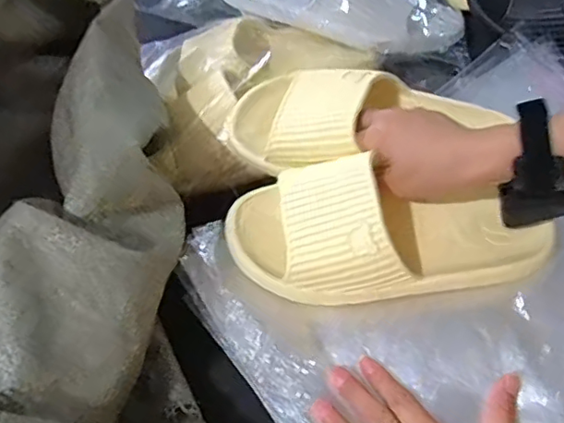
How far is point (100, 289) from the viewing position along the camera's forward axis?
0.38 metres

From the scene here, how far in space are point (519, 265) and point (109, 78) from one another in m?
0.35

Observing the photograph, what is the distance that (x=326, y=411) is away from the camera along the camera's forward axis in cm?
39.3

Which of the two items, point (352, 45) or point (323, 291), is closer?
point (323, 291)

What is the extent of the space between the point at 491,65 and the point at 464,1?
137mm

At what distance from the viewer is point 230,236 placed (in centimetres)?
44.5

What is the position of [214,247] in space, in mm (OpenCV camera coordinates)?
(-48, 29, 453)

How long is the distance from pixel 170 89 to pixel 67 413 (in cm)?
34.9

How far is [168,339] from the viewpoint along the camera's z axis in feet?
1.49

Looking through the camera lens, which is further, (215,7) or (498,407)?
(215,7)

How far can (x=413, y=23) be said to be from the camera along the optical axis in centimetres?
57.4

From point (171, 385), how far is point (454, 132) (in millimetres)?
269

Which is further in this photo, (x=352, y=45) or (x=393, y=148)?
(x=352, y=45)

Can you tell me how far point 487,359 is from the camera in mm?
388

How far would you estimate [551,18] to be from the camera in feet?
1.75

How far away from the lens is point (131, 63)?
547mm

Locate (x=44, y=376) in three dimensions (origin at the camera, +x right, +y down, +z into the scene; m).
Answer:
(-0.134, 0.097, 0.357)

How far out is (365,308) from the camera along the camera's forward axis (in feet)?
1.41

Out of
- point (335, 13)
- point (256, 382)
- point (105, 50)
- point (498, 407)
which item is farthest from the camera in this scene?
point (335, 13)

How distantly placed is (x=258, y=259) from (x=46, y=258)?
14.1 cm

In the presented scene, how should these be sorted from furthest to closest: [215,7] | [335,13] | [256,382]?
[215,7] > [335,13] > [256,382]

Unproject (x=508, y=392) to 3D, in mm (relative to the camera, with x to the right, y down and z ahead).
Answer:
(157, 126, 366)

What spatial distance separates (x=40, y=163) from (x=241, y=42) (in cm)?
21.7
